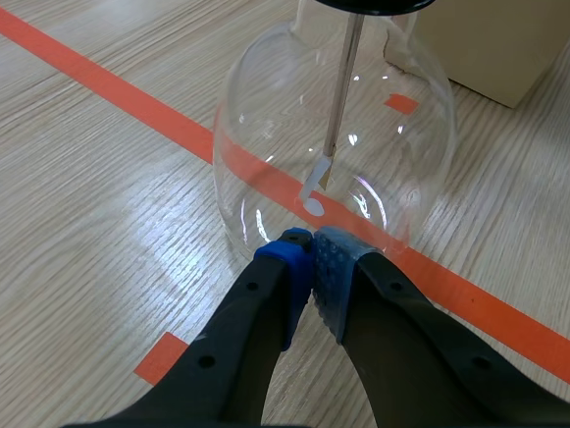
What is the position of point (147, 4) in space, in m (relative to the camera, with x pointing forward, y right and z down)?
(0.306, -0.108, -0.165)

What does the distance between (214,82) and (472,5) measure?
0.548ft

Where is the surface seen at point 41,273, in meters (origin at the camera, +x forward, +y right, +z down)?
(0.169, -0.109, 0.027)

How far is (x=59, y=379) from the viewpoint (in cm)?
14.4

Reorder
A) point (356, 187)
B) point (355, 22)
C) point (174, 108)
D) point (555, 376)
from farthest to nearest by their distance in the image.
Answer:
point (174, 108) > point (356, 187) > point (555, 376) > point (355, 22)

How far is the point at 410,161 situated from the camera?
0.751 feet

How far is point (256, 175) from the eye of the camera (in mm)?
206

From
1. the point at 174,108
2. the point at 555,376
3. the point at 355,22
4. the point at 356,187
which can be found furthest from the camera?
the point at 174,108

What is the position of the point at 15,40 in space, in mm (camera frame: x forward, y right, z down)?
(265, -185, -119)

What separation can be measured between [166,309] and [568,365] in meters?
0.18

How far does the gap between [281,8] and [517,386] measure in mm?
327

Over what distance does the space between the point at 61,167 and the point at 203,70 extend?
0.11 m

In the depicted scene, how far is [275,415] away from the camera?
14.3 cm

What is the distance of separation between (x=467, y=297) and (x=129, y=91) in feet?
0.74

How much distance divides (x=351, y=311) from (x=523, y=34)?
0.22 m

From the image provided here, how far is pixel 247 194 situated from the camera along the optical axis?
7.85 inches

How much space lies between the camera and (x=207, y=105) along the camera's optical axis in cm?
24.1

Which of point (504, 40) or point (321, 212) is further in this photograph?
point (504, 40)

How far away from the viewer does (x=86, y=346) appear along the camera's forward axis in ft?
0.50

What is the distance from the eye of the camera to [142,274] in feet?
0.56

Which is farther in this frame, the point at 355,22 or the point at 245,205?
the point at 245,205

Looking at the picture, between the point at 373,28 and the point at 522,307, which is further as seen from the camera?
the point at 522,307

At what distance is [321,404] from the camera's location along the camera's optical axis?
0.15 metres
